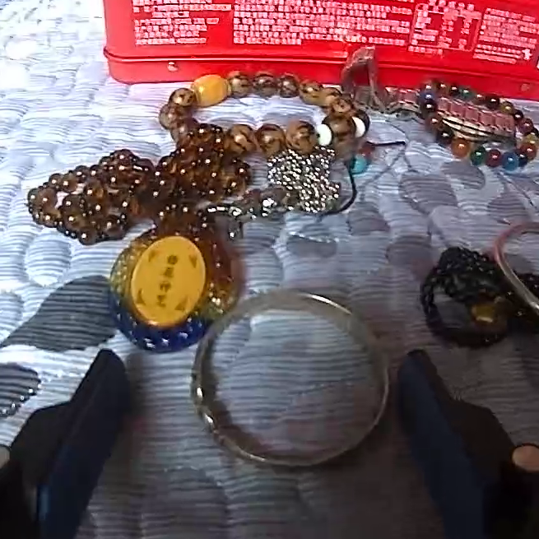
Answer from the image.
Query: How wide does the yellow disc pendant @ 170,273 measure? Round it.
Result: Around 2 centimeters
Query: Camera-to-yellow disc pendant @ 170,273 range? Round it.
Result: Around 13 centimeters
